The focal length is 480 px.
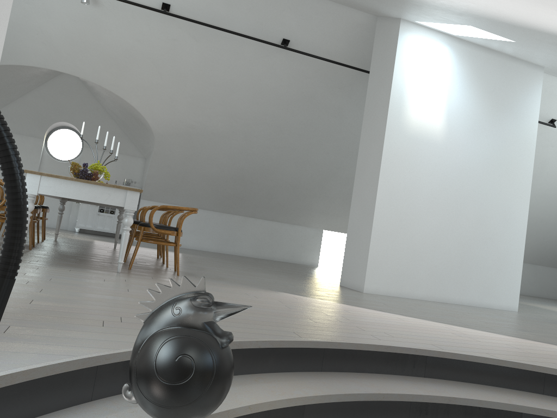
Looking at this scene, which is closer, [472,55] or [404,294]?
[404,294]

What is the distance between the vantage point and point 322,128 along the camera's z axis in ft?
30.2

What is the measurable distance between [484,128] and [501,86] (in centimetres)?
74

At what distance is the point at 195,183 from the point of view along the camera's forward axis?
10153 mm

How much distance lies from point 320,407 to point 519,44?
524 cm

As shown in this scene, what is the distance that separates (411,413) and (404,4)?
4.32 metres

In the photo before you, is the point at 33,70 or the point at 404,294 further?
the point at 33,70

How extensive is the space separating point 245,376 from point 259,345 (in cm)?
17

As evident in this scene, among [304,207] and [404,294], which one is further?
[304,207]

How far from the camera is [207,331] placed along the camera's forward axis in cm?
151

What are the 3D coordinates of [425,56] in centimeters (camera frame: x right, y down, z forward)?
(209, -197, 686)

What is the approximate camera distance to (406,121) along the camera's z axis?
6724mm

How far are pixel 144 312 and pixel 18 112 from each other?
878 centimetres

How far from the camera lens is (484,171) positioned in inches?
281

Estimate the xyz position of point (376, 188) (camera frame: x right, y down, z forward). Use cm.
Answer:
(134, -9, 657)

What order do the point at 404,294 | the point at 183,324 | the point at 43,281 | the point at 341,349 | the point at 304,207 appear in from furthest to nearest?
the point at 304,207
the point at 404,294
the point at 43,281
the point at 341,349
the point at 183,324

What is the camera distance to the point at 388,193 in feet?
21.6

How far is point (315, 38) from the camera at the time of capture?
768 centimetres

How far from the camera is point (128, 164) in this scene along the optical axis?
36.2 feet

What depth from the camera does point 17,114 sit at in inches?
393

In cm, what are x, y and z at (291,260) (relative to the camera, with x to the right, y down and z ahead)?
(31, 157, 1152)

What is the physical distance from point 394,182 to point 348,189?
160 inches

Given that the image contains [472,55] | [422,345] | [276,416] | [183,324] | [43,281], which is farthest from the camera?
[472,55]
